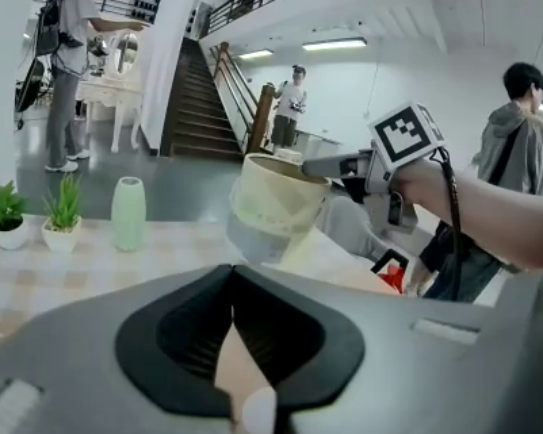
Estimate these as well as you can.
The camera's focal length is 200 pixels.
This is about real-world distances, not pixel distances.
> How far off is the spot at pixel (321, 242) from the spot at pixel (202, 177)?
187.3 centimeters
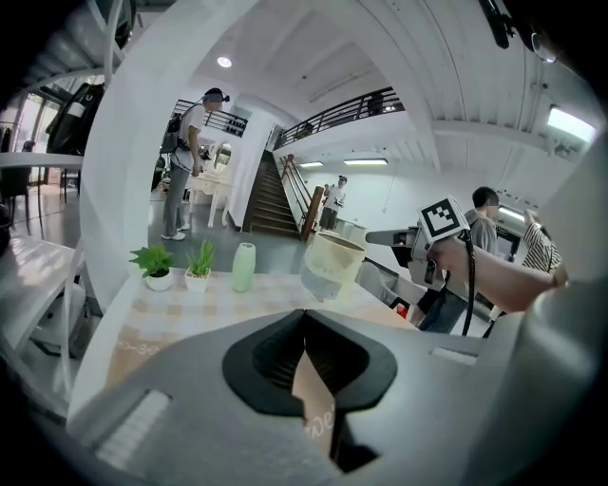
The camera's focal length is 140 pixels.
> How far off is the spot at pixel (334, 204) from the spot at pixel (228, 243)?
235.3 centimeters
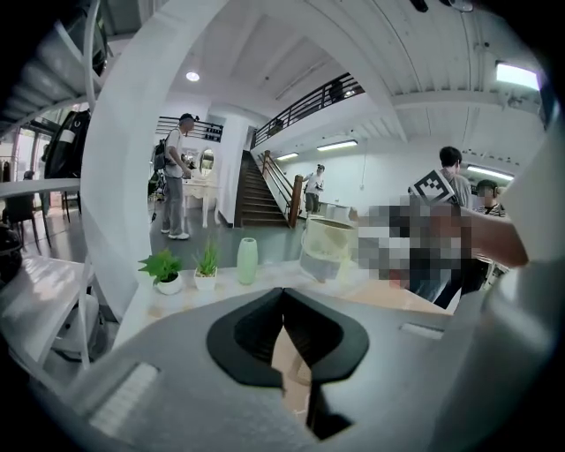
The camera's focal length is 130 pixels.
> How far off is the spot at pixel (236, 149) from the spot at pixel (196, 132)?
355.4 centimeters
